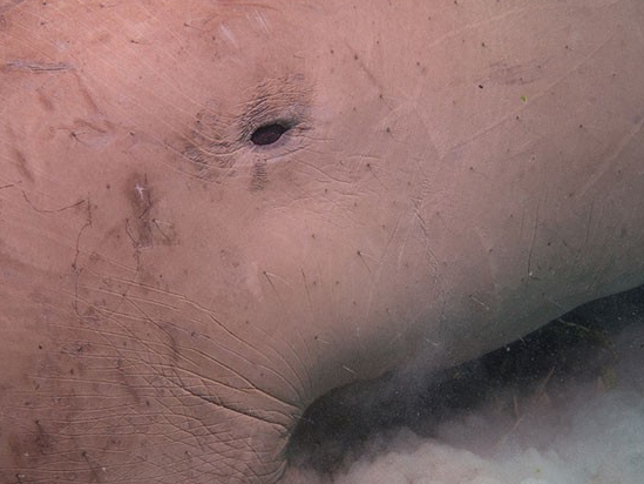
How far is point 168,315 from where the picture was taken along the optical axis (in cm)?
184

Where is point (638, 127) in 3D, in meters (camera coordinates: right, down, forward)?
(1.13, -0.41, 2.65)

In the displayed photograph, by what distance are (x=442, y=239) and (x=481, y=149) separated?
30 centimetres

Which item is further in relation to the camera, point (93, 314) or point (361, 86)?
point (361, 86)

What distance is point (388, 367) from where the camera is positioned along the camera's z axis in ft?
7.76

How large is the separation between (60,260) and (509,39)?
150cm

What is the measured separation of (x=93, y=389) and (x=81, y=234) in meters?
0.36

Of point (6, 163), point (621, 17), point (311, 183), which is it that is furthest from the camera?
point (621, 17)

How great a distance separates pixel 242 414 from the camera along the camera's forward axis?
2029 millimetres

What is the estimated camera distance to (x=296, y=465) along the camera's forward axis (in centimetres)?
259

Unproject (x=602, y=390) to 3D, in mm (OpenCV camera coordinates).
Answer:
(1361, 716, 3676)

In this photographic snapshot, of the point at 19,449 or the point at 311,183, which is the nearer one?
the point at 19,449

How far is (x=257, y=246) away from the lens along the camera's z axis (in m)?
1.92

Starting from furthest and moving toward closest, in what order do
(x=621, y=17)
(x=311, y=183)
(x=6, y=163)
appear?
(x=621, y=17), (x=311, y=183), (x=6, y=163)

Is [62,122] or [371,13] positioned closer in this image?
[62,122]

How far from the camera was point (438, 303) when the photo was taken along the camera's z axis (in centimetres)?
229

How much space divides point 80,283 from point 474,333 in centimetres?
135

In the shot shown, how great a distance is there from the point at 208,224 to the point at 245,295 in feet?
0.67

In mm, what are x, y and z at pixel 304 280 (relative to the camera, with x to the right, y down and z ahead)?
(-46, 98, 1983)

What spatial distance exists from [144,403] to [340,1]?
1.16 m

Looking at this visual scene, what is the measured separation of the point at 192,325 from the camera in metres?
1.86

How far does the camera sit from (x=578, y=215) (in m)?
2.56

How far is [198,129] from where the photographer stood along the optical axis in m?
1.83
